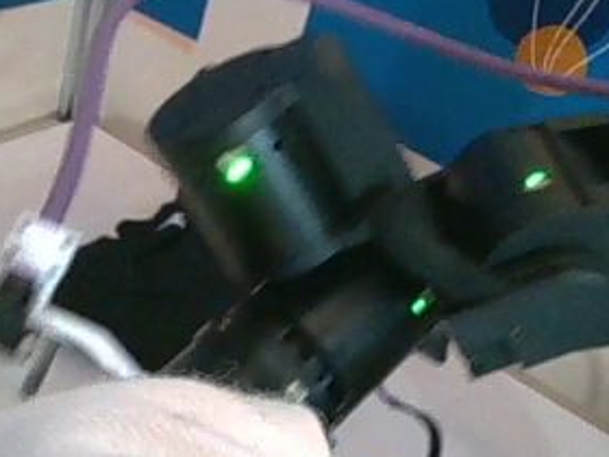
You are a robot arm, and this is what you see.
Query: What is the depth value of the spot at pixel [5, 266]? Reply in plain English.
Result: It's 0.253 meters away.
Query: How much distance separates the camera from the spot at pixel [162, 14]? Reply in plain English.
Result: It's roughly 0.890 meters from the lens.
Query: Which of the spot at pixel [429, 255] and the spot at pixel [366, 434] is at the front, depth-wise? Reply in plain English.
Result: Should be the spot at pixel [429, 255].
Query: What is the distance between the spot at pixel [429, 255] and the spot at pixel [403, 408], measured point to point? Reply in plain English.
Result: Straight line: 0.443 meters.
